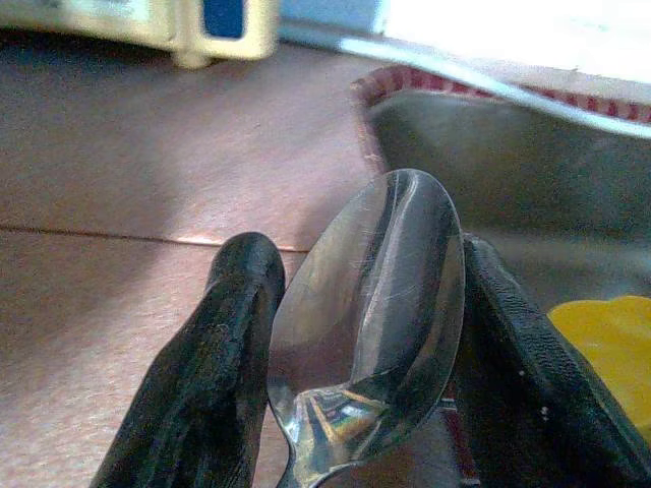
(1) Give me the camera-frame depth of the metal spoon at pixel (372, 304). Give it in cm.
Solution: Roughly 8.7 cm.
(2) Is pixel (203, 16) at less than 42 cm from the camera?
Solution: Yep.
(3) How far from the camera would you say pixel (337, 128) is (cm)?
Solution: Pixel (337, 128) sits about 20.8 cm away.
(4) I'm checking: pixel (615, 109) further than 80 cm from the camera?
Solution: Nope.
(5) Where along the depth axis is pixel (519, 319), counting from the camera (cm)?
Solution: 6.7 cm.
